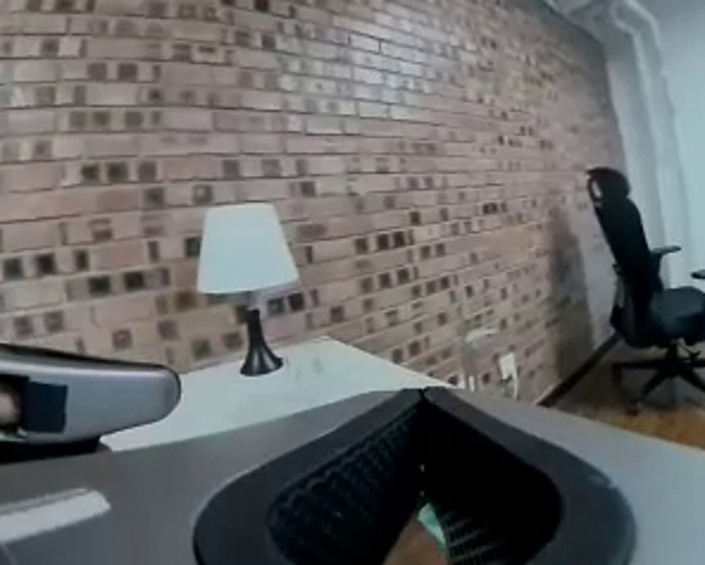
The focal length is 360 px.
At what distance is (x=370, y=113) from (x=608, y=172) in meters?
1.022

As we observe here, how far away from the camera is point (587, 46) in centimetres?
188.1

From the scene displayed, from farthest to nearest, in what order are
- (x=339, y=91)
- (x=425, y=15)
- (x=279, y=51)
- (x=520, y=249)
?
(x=520, y=249) → (x=425, y=15) → (x=339, y=91) → (x=279, y=51)

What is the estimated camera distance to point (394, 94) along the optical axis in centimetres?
106.1

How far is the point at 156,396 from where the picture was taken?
0.142m

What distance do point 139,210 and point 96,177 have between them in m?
0.118

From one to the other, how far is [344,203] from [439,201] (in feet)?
1.217

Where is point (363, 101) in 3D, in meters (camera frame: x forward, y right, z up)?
(1.006, 0.019, 0.545)

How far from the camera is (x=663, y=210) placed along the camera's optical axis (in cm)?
188.5

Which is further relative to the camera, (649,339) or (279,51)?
(649,339)

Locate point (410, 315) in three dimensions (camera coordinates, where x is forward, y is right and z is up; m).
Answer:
(1.134, 0.181, -0.108)

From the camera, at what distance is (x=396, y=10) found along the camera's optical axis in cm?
104.6

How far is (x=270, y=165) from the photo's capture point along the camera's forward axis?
0.888 m

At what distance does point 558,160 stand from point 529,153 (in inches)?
11.26

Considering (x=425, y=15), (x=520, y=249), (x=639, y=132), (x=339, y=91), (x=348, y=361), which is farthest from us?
(x=639, y=132)

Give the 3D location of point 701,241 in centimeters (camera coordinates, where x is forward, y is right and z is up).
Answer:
(174.2, 233.9, 17.4)

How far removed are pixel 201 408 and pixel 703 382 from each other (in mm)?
1839

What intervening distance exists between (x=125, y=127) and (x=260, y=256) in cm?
43.9

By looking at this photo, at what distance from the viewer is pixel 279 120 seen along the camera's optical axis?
889 mm

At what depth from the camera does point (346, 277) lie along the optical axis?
1.016 meters

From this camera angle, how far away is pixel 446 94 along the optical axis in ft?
3.874

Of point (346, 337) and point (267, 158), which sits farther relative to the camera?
point (346, 337)
